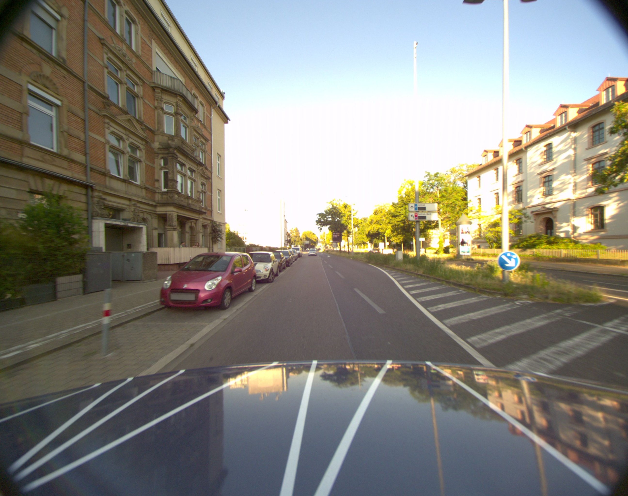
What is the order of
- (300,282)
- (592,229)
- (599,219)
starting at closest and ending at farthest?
(300,282), (592,229), (599,219)

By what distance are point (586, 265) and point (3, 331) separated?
1144 inches

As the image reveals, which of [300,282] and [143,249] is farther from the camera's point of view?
[143,249]

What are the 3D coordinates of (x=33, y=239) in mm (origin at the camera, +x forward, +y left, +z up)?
(5705, 7287, 287)

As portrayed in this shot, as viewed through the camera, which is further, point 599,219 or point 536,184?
point 536,184

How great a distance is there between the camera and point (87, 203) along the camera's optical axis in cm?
976

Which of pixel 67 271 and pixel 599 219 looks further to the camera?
pixel 599 219

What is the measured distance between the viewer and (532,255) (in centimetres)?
2133

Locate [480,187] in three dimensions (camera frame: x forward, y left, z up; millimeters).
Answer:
(35290, -26482, 10098)

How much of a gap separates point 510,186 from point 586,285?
27430mm

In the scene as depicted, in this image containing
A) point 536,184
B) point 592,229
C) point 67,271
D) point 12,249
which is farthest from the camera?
point 536,184

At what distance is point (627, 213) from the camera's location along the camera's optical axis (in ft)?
60.5

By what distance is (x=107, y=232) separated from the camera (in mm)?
11628

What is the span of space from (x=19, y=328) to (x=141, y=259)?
4982 millimetres

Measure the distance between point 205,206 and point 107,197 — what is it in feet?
31.5

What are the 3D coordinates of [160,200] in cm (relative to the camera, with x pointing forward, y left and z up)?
(1410, 988, 318)

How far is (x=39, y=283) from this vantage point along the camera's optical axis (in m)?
5.81

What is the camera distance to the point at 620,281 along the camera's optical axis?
34.3ft

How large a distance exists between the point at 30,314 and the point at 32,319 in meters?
0.68

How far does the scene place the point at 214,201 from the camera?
21.8 metres

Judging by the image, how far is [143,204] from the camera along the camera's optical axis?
12905 mm

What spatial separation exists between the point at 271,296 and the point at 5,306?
243 inches

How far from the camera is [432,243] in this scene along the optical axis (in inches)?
2062
